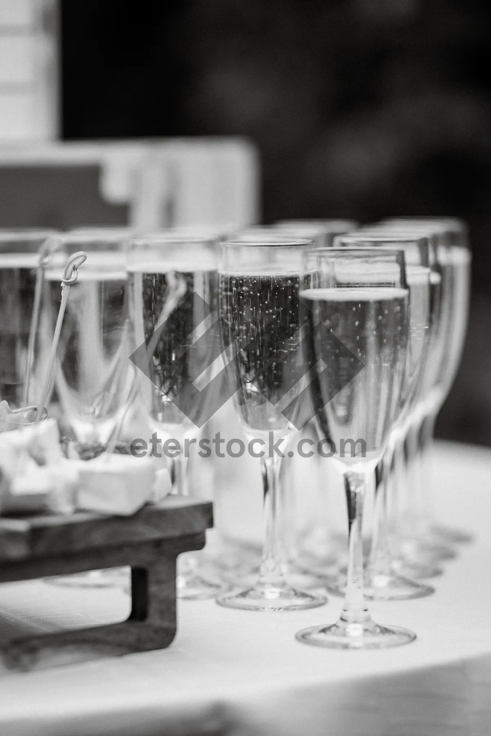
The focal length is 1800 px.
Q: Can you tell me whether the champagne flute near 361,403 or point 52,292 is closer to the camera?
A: champagne flute near 361,403
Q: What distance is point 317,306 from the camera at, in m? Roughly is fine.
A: 0.97
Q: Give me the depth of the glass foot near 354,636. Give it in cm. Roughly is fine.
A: 97
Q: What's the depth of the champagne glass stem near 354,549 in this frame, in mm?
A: 993
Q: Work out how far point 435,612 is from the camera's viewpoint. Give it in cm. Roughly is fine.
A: 104
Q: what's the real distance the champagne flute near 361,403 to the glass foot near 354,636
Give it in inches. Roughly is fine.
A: 5
